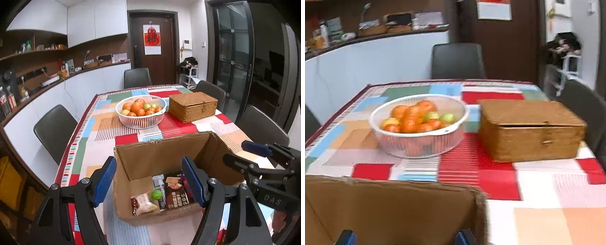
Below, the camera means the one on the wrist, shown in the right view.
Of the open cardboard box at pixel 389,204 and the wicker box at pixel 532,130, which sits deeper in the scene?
The wicker box
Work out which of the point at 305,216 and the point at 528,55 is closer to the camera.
The point at 305,216
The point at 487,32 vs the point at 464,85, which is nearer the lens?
The point at 464,85
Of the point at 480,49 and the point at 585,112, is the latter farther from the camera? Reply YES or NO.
NO
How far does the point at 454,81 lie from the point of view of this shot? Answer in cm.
110.7 cm
